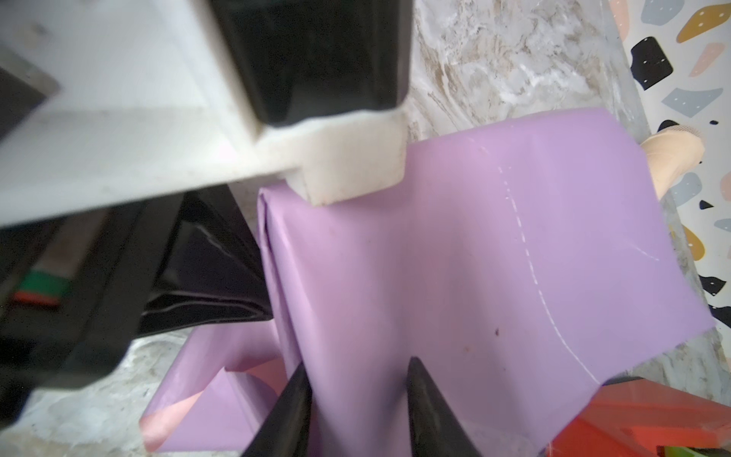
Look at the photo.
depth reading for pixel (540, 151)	12 centimetres.
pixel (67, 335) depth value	5 centimetres.
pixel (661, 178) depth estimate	26 centimetres.
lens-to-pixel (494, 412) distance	10 centimetres.
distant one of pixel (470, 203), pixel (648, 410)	Pixel (648, 410).
